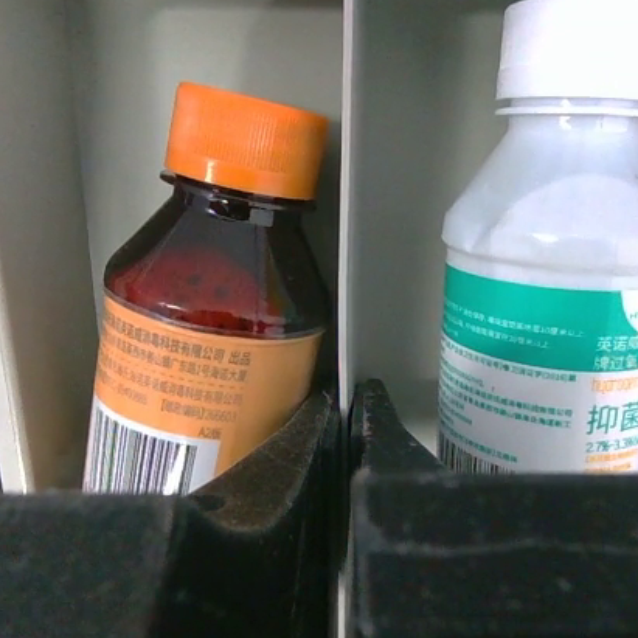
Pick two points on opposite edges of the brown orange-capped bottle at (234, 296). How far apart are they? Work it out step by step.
Actual size ~ 4.3 cm
Edges: (105, 283), (329, 306)
Apparent size = sqrt((329 - 105)**2 + (306 - 283)**2) = 225 px
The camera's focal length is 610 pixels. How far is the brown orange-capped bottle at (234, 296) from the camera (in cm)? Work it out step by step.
Depth = focal length * actual size / apparent size = 610 * 4.3 / 225 = 11.7 cm
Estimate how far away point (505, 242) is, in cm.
10.1
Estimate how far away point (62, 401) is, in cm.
13.3
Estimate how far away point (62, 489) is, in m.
0.134
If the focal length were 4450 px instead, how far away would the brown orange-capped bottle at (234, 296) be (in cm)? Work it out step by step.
Depth = focal length * actual size / apparent size = 4450 * 4.3 / 225 = 85.0 cm
